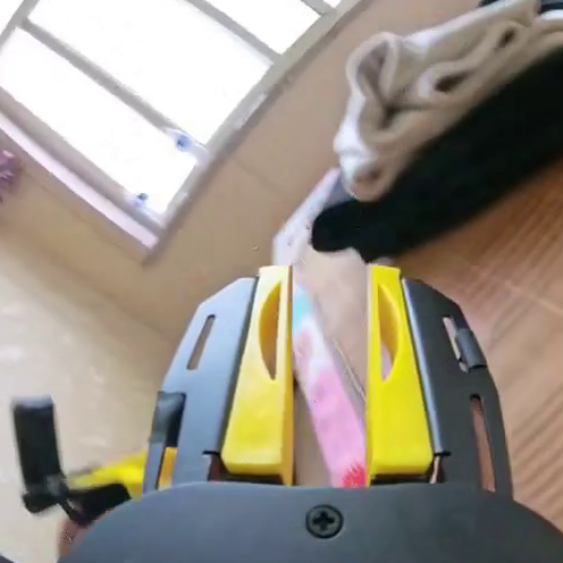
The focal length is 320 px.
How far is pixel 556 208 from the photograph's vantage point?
0.434ft

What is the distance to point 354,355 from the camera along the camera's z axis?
21.4 cm

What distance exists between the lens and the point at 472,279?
0.536 feet

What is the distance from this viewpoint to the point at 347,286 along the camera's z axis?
0.274 m

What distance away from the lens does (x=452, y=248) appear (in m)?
0.190

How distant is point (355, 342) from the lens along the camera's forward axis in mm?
222

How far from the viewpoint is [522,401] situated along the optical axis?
4.59 inches

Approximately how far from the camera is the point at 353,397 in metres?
0.184
